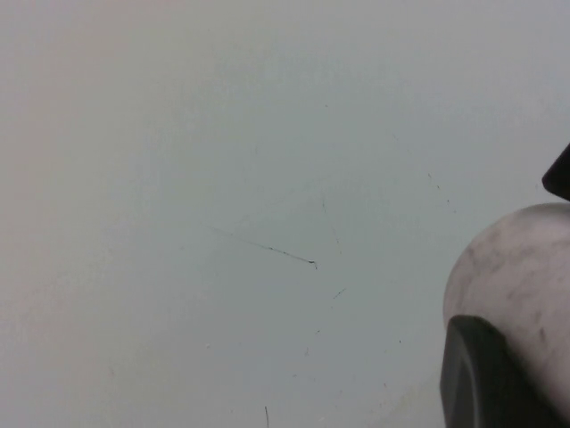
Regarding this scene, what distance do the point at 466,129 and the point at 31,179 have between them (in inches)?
14.54

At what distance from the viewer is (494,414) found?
0.257 ft

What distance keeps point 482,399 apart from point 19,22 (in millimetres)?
467

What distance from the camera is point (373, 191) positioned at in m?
0.471

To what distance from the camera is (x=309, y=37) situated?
0.479 m

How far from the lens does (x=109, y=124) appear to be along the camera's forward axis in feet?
1.478

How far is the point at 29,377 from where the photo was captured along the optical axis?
424 millimetres

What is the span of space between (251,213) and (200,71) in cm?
12.8

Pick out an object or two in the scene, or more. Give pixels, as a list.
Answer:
- cup (514, 267)

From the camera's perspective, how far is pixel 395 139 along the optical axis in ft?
1.565

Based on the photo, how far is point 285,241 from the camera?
463 millimetres

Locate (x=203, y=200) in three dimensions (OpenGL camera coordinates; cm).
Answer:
(-6.9, 1.2, -46.2)

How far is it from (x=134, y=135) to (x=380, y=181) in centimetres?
21.2

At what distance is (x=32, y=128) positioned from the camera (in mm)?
439

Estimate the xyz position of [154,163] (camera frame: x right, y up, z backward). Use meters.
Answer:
(-0.109, 0.042, -0.457)
